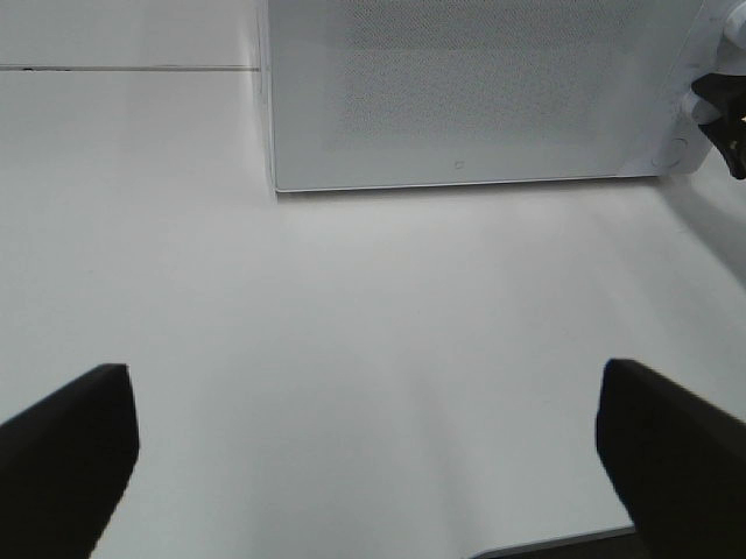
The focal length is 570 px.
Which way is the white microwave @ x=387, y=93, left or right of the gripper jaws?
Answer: right
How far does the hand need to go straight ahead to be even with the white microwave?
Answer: 14.2 in
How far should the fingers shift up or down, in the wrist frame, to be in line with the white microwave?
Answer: up by 1.2 in
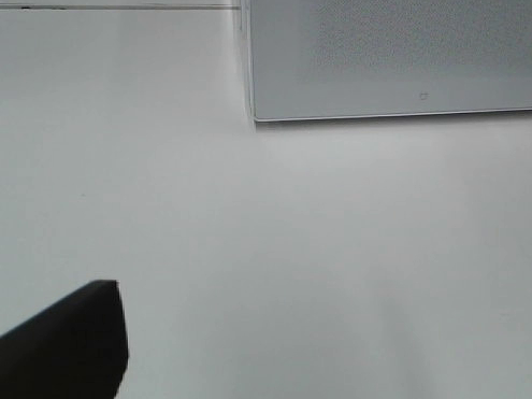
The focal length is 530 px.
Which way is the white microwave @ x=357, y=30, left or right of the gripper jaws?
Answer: right
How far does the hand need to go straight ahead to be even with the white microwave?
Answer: 14.2 in
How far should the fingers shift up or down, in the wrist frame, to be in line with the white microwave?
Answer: up by 1.2 in
